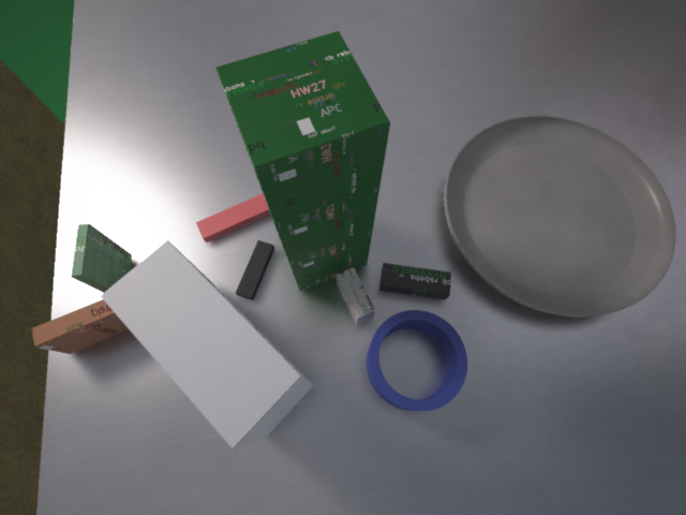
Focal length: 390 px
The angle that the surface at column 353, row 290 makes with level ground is 0°.
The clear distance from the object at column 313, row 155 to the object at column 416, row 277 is 1.8 cm.
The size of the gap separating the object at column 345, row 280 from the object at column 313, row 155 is 0.6 cm.
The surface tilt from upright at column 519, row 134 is 66°.
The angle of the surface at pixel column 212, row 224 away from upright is 90°.
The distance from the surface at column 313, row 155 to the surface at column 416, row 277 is 24.2 cm.
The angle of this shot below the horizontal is 69°.
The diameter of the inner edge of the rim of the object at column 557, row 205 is 26.5 cm.
